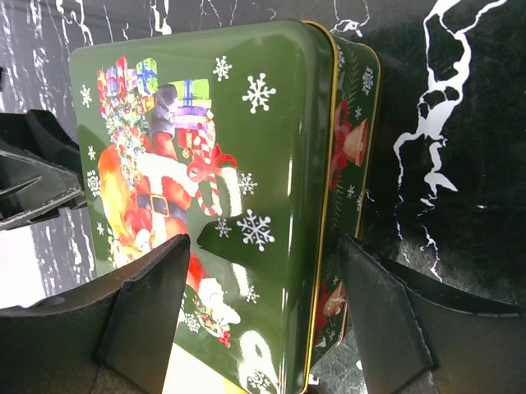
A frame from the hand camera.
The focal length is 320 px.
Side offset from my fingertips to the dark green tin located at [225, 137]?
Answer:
In the left-right direction, the dark green tin is displaced from the claw by 15 millimetres to the left.
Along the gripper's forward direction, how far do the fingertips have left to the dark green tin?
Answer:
Only counting the approach direction, the dark green tin is forward of the fingertip plane by 22 millimetres.
